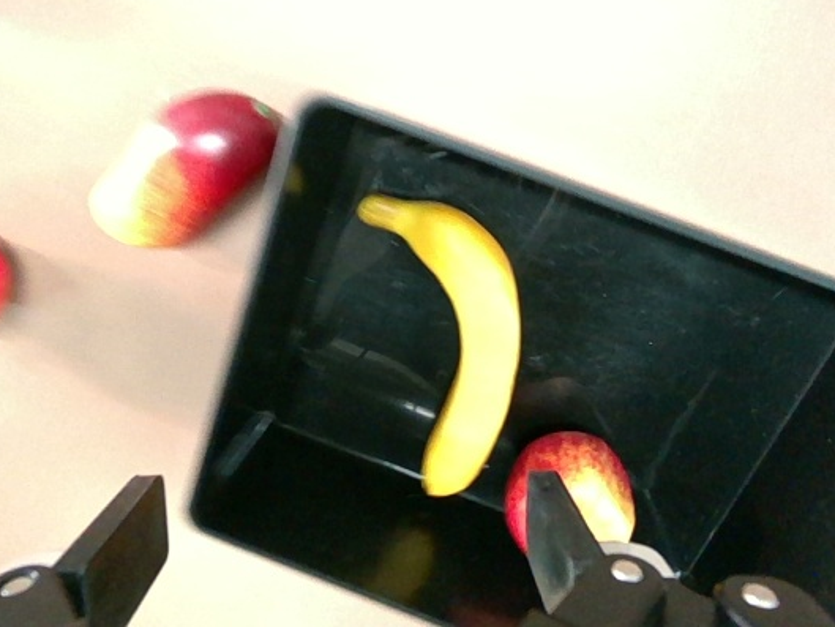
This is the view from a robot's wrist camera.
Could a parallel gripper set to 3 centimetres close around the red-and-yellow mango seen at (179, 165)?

nope

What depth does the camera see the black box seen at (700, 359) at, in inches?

approx. 14.1 inches

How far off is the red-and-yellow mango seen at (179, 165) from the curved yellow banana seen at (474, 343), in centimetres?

approx. 18.4 centimetres

